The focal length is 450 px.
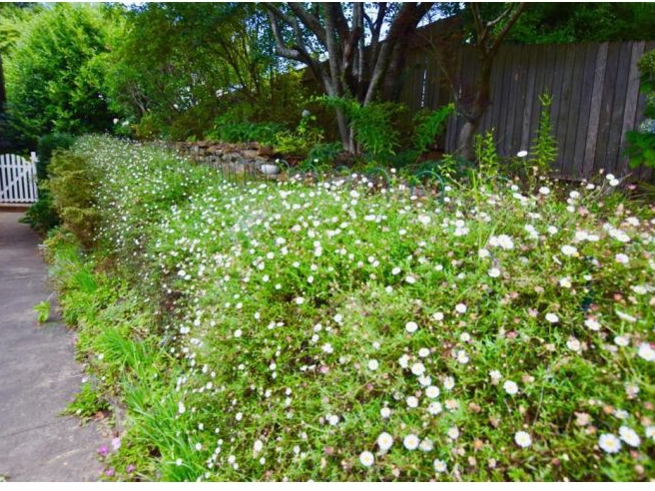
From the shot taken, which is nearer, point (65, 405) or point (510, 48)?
point (65, 405)

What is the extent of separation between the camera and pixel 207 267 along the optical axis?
8.66 feet

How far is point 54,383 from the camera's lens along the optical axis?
2.92 meters

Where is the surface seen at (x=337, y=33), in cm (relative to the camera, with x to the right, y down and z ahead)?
(14, -287, 603)

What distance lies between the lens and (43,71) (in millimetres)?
14158

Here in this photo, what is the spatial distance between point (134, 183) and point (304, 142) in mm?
1964

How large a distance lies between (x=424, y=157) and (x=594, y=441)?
17.7ft

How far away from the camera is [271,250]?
2387mm

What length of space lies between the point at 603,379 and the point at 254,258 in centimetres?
167

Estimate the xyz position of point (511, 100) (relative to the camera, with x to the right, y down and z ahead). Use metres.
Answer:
(2.24, -1.77, 5.46)

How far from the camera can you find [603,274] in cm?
156

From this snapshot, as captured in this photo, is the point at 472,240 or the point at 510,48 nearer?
the point at 472,240

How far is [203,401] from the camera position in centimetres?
198

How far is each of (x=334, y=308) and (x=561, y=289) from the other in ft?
2.88

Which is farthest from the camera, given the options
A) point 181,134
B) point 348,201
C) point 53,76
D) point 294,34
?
point 53,76

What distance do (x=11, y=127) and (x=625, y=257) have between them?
1945 cm

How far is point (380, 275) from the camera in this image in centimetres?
197

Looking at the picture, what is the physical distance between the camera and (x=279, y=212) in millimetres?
2764

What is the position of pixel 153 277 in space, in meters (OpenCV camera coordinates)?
(-1.28, 0.24, 3.27)

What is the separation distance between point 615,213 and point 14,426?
10.6 feet

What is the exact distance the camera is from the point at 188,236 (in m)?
3.25

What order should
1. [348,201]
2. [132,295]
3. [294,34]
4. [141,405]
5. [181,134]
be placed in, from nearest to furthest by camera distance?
[141,405] → [348,201] → [132,295] → [294,34] → [181,134]

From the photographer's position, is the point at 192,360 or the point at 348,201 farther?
the point at 348,201
